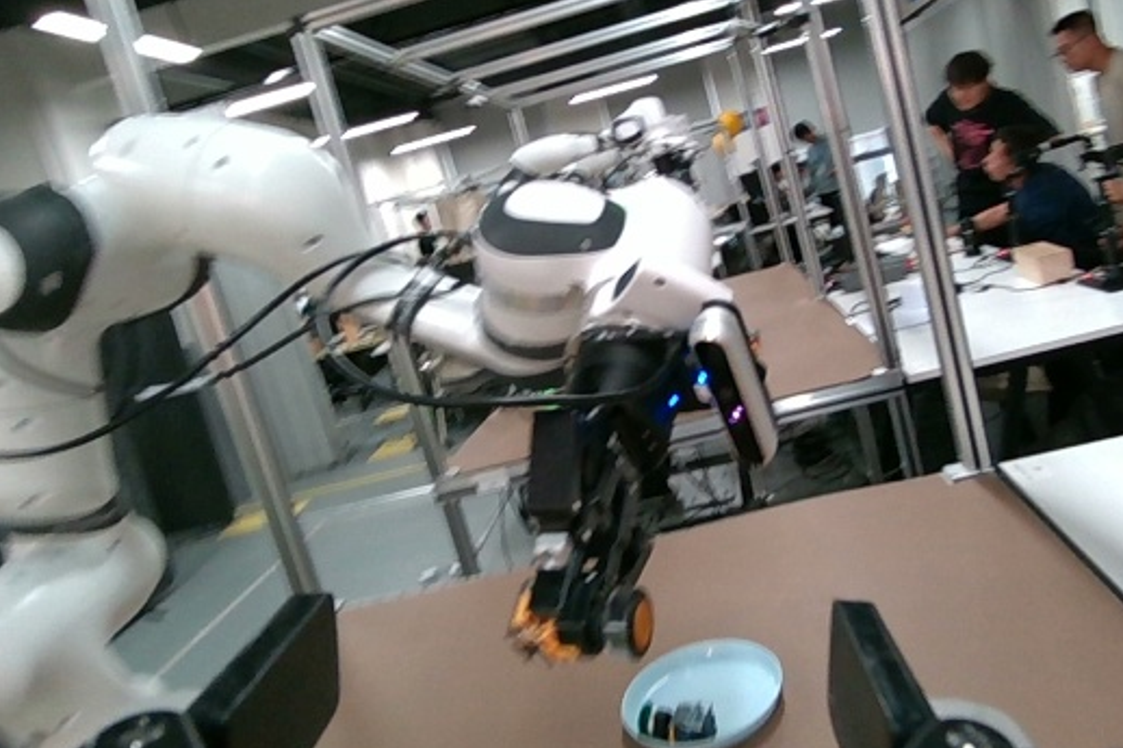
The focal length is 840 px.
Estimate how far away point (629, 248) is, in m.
0.568
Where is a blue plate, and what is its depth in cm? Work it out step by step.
Position in the image: (703, 694)
Endpoints: (621, 709), (783, 689)
Size in pixels = sqrt((783 - 621)^2 + (709 - 689)^2) = 163 px
True size ≈ 18.5 cm
Depth = focal length * true size / size in pixels = 840 * 18.5 / 163 = 95.3 cm
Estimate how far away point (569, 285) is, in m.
0.576
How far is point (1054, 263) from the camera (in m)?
2.504
